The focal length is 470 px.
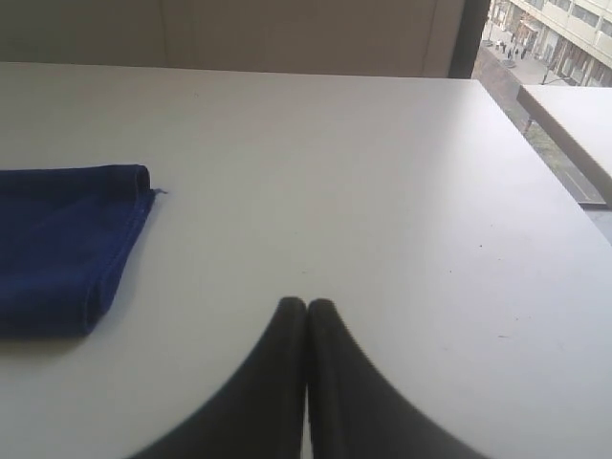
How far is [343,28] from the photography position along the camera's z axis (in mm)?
755

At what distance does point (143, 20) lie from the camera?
72.9 cm

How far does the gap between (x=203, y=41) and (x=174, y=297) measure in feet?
1.746

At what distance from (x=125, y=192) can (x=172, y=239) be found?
0.200 ft

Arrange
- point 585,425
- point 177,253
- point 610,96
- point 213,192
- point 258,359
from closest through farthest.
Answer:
point 258,359 < point 585,425 < point 177,253 < point 213,192 < point 610,96

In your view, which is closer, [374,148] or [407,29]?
[374,148]

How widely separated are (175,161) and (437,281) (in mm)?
291

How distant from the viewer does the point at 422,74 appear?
80.8 centimetres

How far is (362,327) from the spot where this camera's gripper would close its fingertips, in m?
0.205

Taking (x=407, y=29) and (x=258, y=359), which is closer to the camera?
(x=258, y=359)

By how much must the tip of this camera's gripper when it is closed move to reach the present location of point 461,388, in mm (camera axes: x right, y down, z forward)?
(93, 75, 160)

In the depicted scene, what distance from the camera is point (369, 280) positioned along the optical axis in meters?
0.353

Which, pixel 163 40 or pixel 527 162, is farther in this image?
pixel 163 40

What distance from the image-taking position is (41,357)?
291 mm

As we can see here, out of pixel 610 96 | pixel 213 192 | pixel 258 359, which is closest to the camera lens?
pixel 258 359

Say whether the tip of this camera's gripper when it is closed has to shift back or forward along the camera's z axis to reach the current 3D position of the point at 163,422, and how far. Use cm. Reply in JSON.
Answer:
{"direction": "forward", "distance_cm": 13.9}

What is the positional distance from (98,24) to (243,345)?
0.630 meters

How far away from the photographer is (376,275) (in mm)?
357

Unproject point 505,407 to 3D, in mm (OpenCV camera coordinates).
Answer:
(114, 114, 270)

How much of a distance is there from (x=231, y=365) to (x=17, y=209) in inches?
9.30

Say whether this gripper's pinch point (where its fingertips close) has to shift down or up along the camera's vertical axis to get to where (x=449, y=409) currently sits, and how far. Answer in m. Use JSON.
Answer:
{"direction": "down", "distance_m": 0.082}

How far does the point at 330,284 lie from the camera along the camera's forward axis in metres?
0.349

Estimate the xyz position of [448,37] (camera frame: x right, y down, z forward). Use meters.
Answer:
(0.234, -0.279, 0.779)

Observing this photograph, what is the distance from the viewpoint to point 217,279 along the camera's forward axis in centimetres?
35.0

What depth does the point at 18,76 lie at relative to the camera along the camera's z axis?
68.1cm

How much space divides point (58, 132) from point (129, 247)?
25.4 centimetres

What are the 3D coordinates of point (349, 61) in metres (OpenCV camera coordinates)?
(0.074, -0.243, 0.784)
